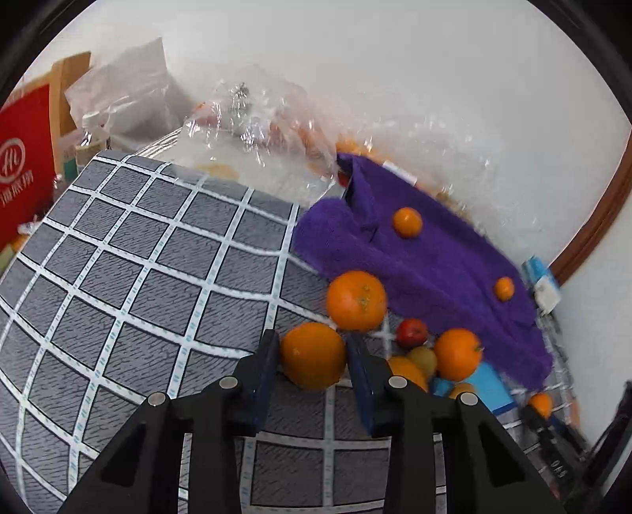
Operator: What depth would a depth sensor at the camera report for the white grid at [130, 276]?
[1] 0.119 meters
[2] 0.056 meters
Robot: 1
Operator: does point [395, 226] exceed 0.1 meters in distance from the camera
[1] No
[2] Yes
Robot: 2
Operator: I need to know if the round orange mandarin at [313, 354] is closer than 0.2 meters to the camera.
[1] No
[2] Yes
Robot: 2
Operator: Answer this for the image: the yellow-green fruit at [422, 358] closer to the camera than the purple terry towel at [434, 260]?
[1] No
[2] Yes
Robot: 2
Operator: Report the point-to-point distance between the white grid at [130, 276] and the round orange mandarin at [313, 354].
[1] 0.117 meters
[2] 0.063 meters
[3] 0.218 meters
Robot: 1
